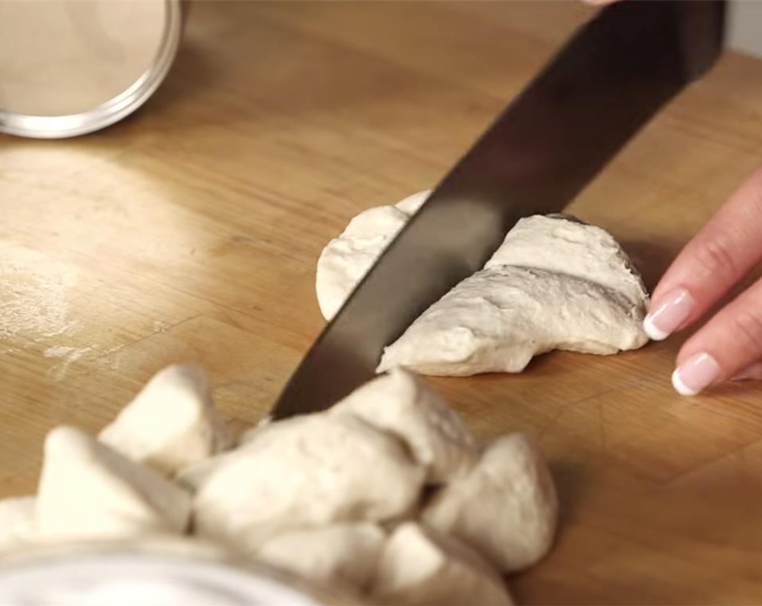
I need the length of the raw dough piece @ (515,322).
6.8 cm
Compute the depth of the raw dough piece @ (515,322) in camera coordinates.
51.9 cm
